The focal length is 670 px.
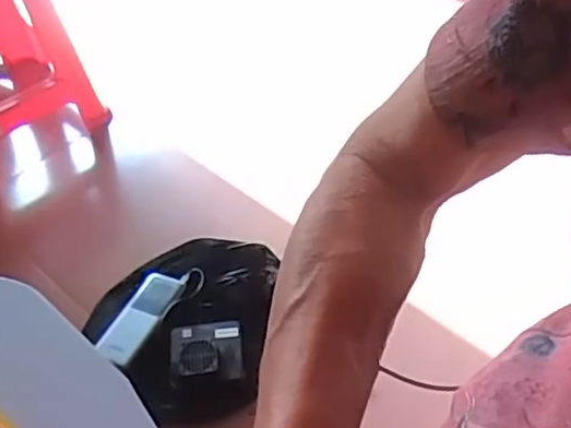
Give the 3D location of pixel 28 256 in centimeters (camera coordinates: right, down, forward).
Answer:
(-62.1, 10.2, 163.3)

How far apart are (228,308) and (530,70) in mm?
560

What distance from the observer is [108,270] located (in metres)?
1.651

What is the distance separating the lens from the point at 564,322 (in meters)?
0.469

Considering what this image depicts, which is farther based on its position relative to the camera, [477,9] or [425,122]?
[425,122]

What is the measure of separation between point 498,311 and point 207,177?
72.0cm

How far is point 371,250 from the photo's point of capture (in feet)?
1.012

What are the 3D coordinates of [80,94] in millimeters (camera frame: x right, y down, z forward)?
(-503, -293, 1650)

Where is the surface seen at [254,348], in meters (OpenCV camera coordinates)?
(-0.034, 0.152, 0.757)

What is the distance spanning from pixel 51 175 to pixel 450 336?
1158 millimetres

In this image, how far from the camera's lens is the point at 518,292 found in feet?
3.639

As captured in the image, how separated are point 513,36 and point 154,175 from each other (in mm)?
1306

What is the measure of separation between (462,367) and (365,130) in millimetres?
882

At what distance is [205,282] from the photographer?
0.821m

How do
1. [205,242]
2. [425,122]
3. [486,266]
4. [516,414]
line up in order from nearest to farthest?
[425,122]
[516,414]
[205,242]
[486,266]

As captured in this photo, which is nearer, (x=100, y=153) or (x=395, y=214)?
(x=395, y=214)

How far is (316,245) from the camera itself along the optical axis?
305 mm

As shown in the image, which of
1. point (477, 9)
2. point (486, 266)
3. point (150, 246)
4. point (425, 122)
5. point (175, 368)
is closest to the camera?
point (477, 9)

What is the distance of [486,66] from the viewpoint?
27.1cm

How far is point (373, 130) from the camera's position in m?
0.338

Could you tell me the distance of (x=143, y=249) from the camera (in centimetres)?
161.8

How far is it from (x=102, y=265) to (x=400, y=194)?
142.8cm

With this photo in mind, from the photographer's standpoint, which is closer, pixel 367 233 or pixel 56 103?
pixel 367 233
